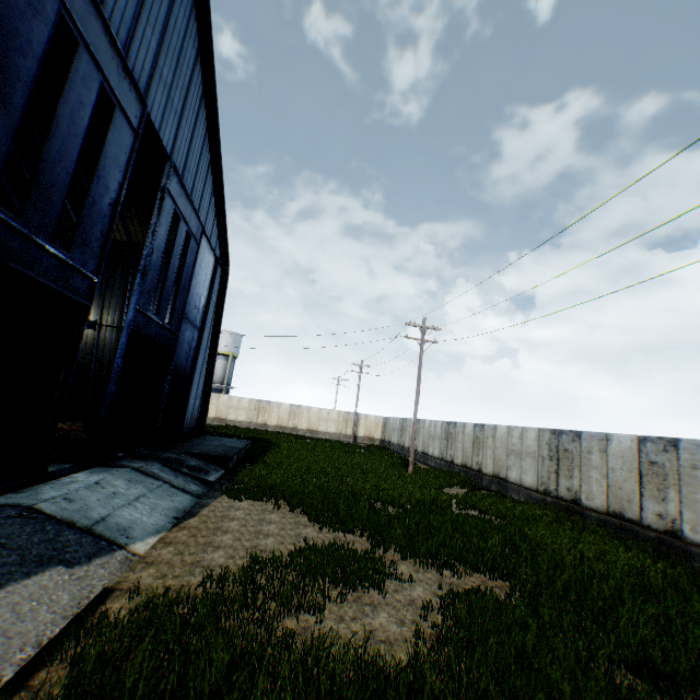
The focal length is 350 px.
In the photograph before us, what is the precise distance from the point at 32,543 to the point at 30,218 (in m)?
5.92

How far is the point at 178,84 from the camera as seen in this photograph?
12.5 m

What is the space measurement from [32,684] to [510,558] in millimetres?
8851

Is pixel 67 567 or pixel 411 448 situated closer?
pixel 67 567

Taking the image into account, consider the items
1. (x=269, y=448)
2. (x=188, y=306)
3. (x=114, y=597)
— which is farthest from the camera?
(x=269, y=448)

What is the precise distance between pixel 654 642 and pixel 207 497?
36.4 ft

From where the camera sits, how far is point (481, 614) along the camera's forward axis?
5777 millimetres

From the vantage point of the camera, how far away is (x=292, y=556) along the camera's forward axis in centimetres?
684

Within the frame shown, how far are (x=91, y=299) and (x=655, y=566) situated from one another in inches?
644

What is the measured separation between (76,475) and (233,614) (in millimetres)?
6920

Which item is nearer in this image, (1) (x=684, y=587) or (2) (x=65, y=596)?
(2) (x=65, y=596)

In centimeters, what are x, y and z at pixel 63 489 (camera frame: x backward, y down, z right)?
(-790, 315, -645)

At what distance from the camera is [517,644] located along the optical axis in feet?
16.6

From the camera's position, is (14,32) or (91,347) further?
(91,347)

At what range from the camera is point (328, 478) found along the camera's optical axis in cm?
1598

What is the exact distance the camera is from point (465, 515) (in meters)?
11.9

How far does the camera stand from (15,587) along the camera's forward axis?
15.0ft

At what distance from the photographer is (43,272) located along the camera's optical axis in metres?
7.38

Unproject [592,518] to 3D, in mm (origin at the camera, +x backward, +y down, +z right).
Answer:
(-13148, 6348, 9101)

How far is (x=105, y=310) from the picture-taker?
22.0m

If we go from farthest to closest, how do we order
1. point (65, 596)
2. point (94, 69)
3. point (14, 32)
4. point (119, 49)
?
point (119, 49), point (94, 69), point (14, 32), point (65, 596)

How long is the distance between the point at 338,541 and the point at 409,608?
3081 mm

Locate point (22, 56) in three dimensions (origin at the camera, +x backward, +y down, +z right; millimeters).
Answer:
(-6117, -5133, -5725)
